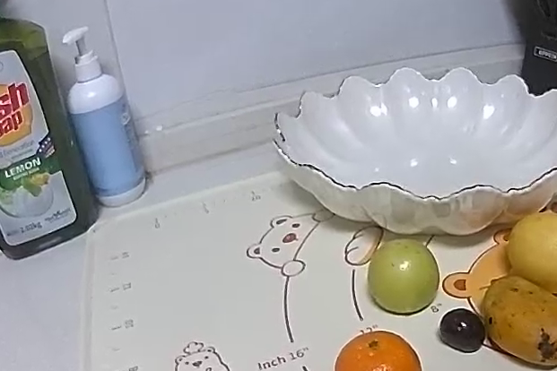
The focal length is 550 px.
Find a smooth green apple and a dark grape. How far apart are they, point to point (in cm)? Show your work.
Smooth green apple: at (404, 277), depth ≈ 35.3 cm
Dark grape: at (459, 328), depth ≈ 32.8 cm
Offset across the image ≈ 4.4 cm
Depth offset = 35.3 - 32.8 = 2.5 cm
Straight-line distance = sqrt(offset across the image^2 + depth offset^2) = sqrt(4.4^2 + 2.5^2) = 5.1 cm
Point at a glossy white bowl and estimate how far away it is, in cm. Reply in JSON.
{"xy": [434, 158], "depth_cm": 55.1}
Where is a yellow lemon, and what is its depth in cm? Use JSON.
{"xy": [549, 251], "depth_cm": 35.0}
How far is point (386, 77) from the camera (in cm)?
66.6
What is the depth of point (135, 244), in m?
0.473
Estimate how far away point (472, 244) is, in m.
0.433
